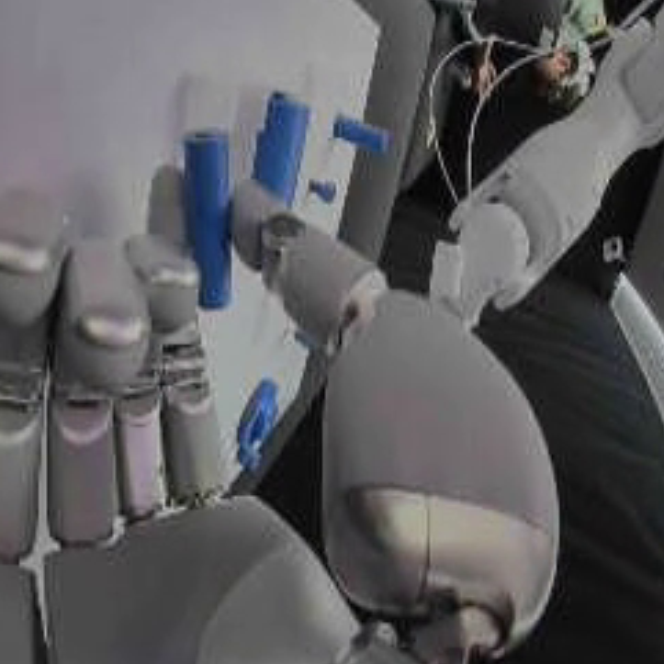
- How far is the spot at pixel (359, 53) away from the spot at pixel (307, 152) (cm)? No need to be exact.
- About 11 cm
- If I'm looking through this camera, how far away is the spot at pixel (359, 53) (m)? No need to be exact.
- About 0.29 m
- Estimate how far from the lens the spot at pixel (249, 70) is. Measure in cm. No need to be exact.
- About 16 cm
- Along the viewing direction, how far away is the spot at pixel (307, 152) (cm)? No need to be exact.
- About 25 cm
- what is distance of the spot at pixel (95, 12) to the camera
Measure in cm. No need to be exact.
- About 8 cm
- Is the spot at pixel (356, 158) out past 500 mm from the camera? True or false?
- False
